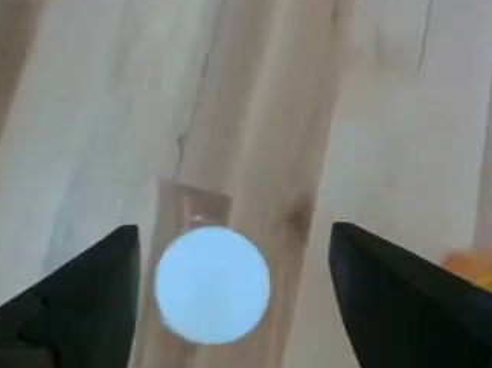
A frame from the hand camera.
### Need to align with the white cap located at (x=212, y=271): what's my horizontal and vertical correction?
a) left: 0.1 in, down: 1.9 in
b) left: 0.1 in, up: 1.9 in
a

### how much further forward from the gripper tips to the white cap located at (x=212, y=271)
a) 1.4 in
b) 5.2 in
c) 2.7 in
c

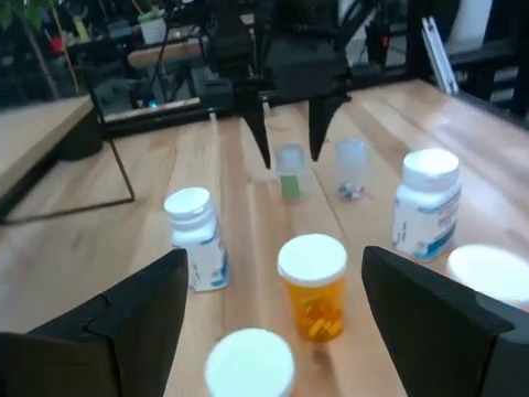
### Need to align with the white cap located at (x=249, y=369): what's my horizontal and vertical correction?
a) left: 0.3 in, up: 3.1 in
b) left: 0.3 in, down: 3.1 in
b

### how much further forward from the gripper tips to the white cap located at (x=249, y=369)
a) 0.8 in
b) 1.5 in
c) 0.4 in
b

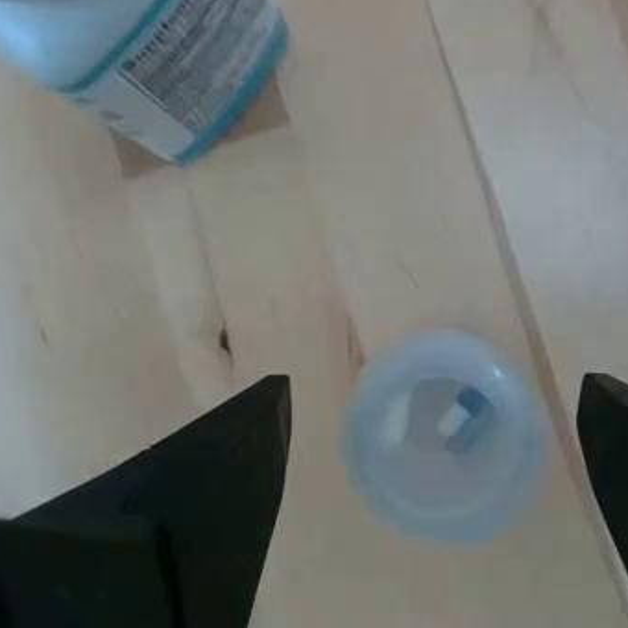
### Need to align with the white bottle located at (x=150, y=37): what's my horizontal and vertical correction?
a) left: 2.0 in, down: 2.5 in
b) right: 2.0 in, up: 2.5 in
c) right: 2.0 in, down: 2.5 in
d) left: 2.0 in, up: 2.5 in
d

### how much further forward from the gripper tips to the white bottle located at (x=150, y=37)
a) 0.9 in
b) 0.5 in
a

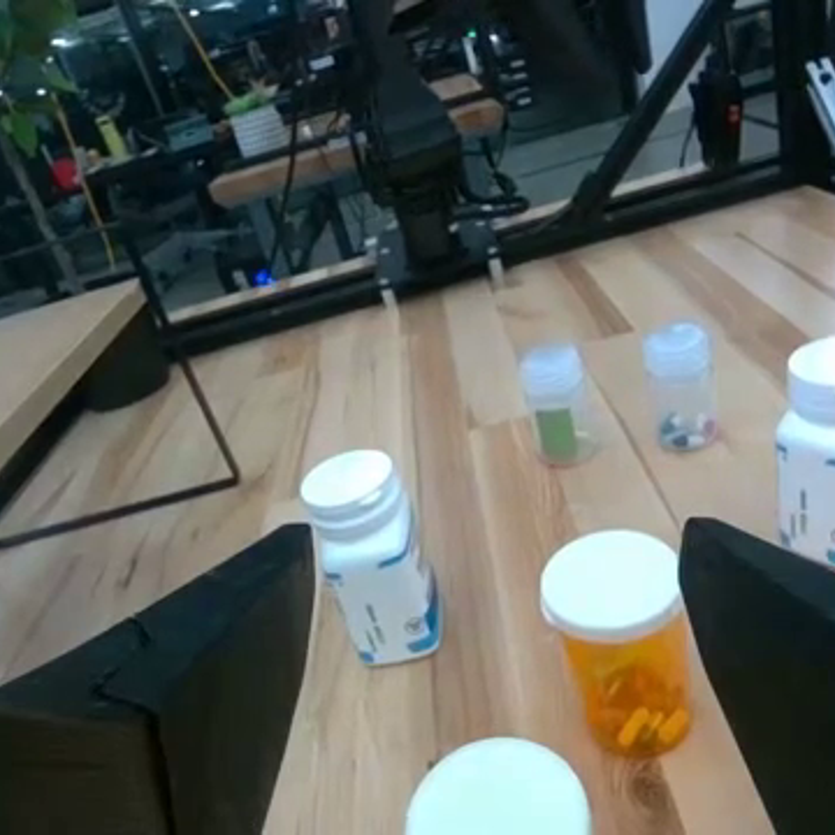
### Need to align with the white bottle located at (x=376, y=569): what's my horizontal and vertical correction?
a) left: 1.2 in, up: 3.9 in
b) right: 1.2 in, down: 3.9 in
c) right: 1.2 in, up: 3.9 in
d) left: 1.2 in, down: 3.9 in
d

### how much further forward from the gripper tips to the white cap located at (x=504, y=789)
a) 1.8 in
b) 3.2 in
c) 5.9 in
a

